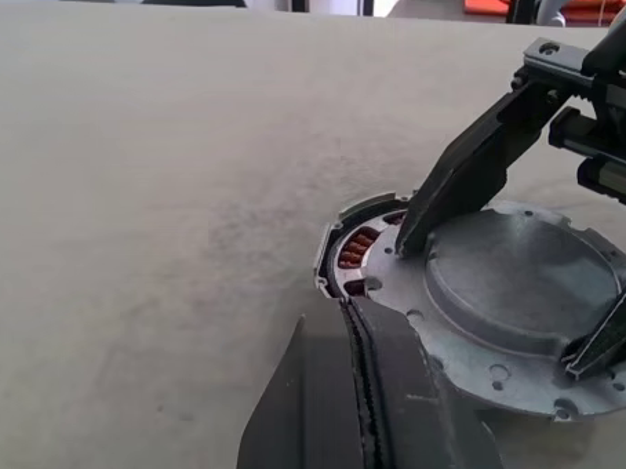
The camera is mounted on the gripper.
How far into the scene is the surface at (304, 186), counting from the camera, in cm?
29.5
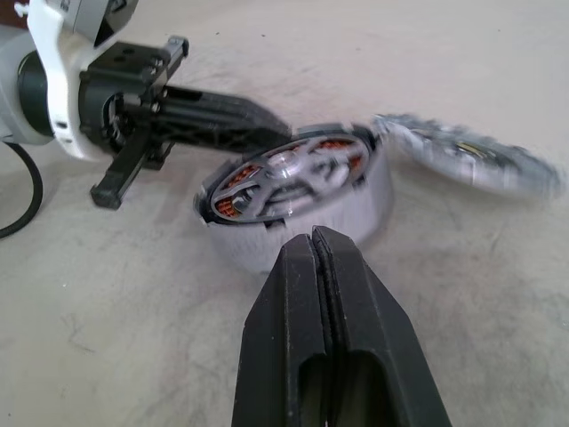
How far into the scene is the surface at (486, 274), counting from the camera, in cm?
14.9
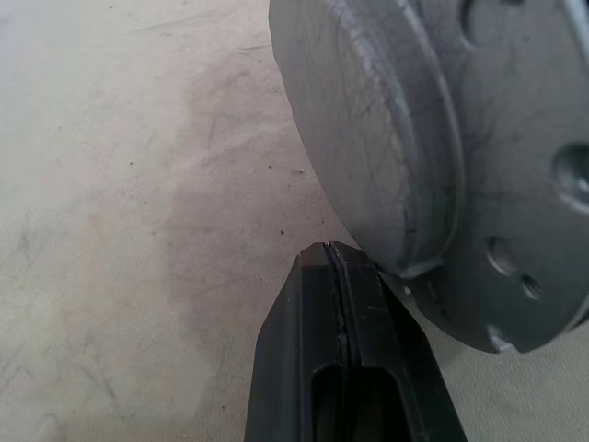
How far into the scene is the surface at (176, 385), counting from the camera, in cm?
9.2
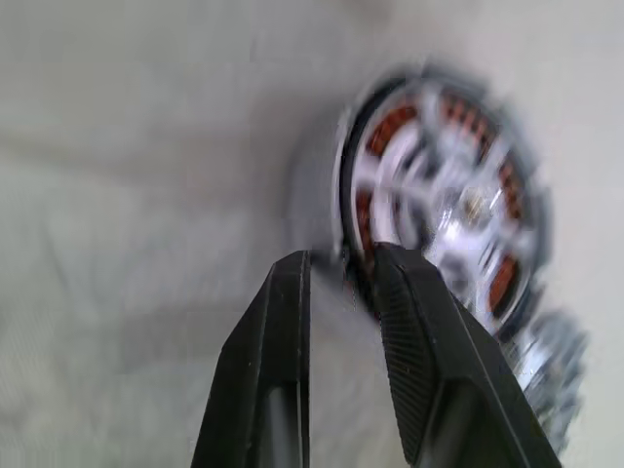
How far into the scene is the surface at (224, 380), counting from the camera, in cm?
6.1
